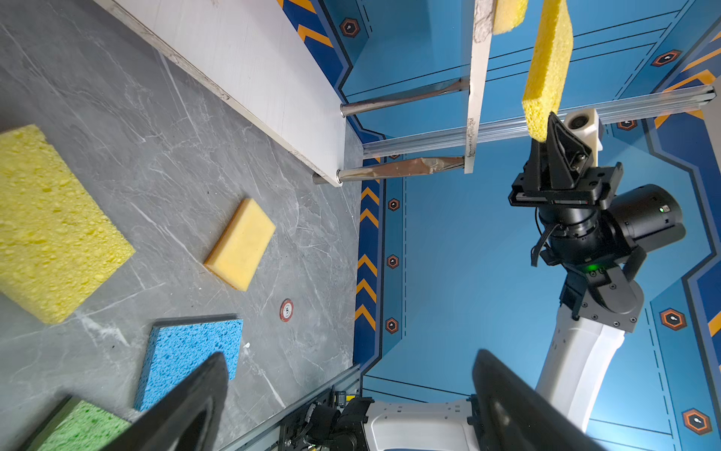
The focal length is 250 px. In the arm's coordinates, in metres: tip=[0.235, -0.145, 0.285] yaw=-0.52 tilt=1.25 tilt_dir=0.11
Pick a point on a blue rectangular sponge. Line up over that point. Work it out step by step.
Blue rectangular sponge: pixel (181, 345)
Spot straight below the gripper: (19, 311)
Offset right in the image ≈ 0.122 m
Offset up in the image ≈ -0.056 m
Image right, in the arm's axes = (cos(yaw), sin(yaw)) = (cos(-0.52), sin(-0.52)) = (0.868, -0.497)
Image up, in the arm's axes = (-sin(yaw), cos(yaw)) = (0.497, 0.868)
Move = offset right * image right + offset up * image up = 0.122 * (0.868, -0.497) + (-0.056) * (0.497, 0.868) = (0.078, -0.109) m
Goal = tip + move = (0.235, -0.145) + (0.078, -0.109) = (0.313, -0.254) m
Length of the move = sqrt(0.078^2 + (-0.109)^2) = 0.134 m
Lined up already (within 0.02 m)? 0.134 >= 0.02, so no
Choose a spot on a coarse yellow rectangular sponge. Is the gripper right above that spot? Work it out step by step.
Coarse yellow rectangular sponge: pixel (64, 248)
Spot straight below the gripper: (19, 311)
Offset right in the image ≈ 0.011 m
Offset up in the image ≈ 0.045 m
Image right, in the arm's axes = (cos(yaw), sin(yaw)) = (cos(-0.52), sin(-0.52)) = (0.868, -0.497)
Image up, in the arm's axes = (-sin(yaw), cos(yaw)) = (0.497, 0.868)
Move = offset right * image right + offset up * image up = 0.011 * (0.868, -0.497) + 0.045 * (0.497, 0.868) = (0.032, 0.034) m
Goal = tip + move = (0.235, -0.145) + (0.032, 0.034) = (0.267, -0.111) m
Length of the move = sqrt(0.032^2 + 0.034^2) = 0.047 m
Lined up (within 0.02 m)? 0.047 >= 0.02, so no
